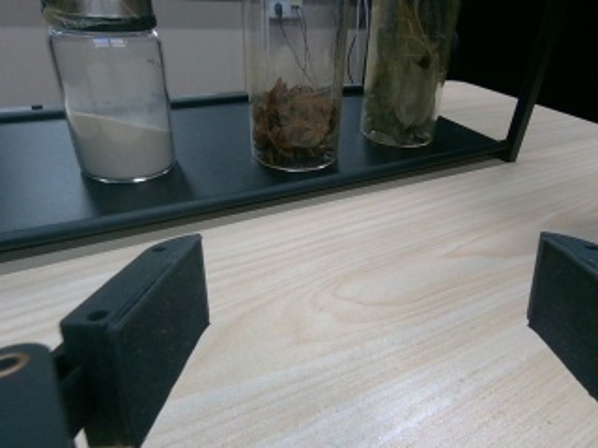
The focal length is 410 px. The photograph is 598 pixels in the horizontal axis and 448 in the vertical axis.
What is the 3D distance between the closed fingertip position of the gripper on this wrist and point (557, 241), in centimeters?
4.7

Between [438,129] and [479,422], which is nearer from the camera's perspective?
[479,422]

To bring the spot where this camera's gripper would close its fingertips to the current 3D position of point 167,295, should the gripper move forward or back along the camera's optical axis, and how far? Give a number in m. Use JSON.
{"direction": "back", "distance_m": 0.030}

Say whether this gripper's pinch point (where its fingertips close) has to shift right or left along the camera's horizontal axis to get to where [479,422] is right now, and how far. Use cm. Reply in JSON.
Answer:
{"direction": "right", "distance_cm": 4.3}

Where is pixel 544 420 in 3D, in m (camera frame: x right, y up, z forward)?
(0.088, -0.070, 0.136)

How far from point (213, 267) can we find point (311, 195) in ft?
0.31

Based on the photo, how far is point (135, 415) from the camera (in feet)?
0.23

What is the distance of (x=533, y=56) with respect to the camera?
0.29 meters

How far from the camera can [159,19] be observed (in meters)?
1.40

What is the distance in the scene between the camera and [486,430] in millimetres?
133

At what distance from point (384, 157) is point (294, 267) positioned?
146mm

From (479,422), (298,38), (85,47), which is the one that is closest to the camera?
(479,422)

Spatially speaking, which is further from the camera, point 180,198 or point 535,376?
point 180,198

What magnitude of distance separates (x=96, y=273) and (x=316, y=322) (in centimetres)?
10.9

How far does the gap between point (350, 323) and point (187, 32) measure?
1.53m

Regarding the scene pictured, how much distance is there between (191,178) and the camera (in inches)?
10.73

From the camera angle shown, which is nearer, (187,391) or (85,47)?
(187,391)

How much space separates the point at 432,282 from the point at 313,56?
15.3cm

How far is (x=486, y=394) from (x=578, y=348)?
0.08 metres

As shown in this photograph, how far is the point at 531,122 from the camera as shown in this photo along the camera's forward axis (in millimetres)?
438

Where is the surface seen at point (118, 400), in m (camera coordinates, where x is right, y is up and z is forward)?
(-0.029, -0.029, 0.068)

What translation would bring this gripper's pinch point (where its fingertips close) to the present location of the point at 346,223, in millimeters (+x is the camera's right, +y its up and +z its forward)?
(9, 8, 133)

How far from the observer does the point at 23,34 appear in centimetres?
128.4

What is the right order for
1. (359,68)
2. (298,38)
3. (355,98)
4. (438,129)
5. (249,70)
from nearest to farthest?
(298,38), (249,70), (438,129), (355,98), (359,68)

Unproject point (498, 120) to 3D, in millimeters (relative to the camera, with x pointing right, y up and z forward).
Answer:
(225, 117, 438)

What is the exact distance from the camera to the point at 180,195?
0.830 ft

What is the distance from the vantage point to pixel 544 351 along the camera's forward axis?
6.35 inches
